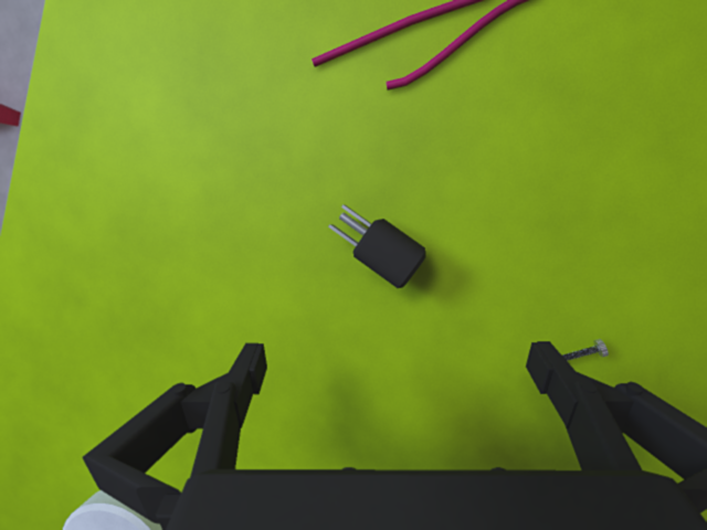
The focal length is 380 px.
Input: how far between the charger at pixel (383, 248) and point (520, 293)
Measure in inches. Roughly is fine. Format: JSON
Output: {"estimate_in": 3}
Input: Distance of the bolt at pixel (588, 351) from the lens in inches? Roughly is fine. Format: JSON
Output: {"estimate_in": 8}
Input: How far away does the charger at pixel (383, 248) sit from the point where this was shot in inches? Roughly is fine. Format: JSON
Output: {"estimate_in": 8}
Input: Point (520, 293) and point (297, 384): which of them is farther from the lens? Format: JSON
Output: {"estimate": "point (297, 384)"}
